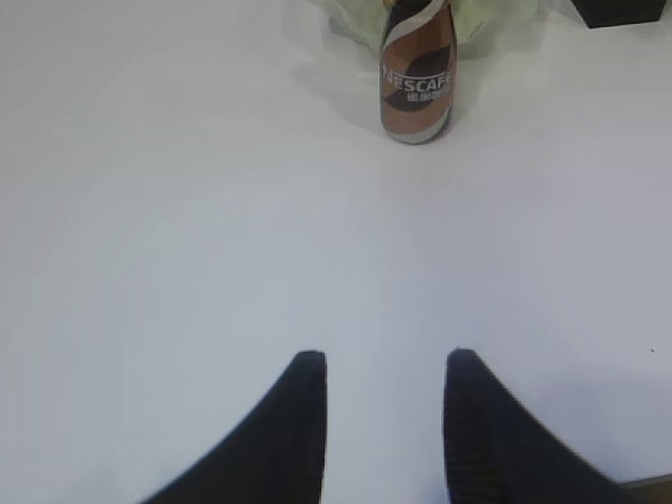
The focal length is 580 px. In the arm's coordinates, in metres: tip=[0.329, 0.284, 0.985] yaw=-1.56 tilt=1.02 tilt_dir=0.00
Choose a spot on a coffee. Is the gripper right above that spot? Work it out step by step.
Coffee: pixel (416, 63)
Going straight down, the gripper lands: below the picture
Gap right in the picture ≈ 0.026 m
Gap up in the picture ≈ 0.299 m
Picture right, in the arm's axes = (cos(yaw), sin(yaw)) = (cos(-1.56), sin(-1.56)) = (0.011, -1.000)
Picture up, in the arm's axes = (-sin(yaw), cos(yaw)) = (1.000, 0.011)
Move = gap right × picture right + gap up × picture up = 0.026 × (0.011, -1.000) + 0.299 × (1.000, 0.011) = (0.299, -0.023) m
Goal = tip + move = (0.329, 0.284) + (0.299, -0.023) = (0.628, 0.261) m
Length of the move = √(0.299² + (-0.023)²) = 0.300 m
Lined up (within 0.02 m)? 0.300 ≥ 0.02, so no
